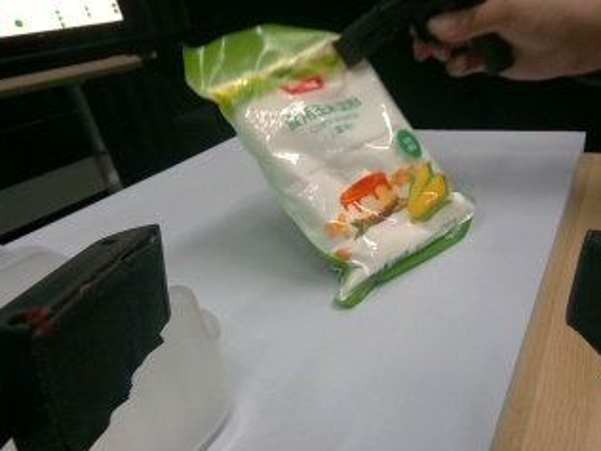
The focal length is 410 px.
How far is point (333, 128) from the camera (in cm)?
30.9
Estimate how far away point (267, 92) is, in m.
0.306
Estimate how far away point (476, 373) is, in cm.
21.1
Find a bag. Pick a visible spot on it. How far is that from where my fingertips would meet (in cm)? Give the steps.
Where the fingertips would meet: at (364, 256), depth: about 11.4 cm
Bag: at (345, 162), depth: about 30.6 cm
Ahead = object depth - fingertip depth = 30.6 - 11.4 = 19.2 cm
Right of the fingertips: about 0.2 cm
Down from the fingertips: about -5.6 cm
Distance = sqrt(ahead^2 + right^2 + down^2) = sqrt(19.2^2 + 0.2^2 + (-5.6)^2) = 20.0 cm
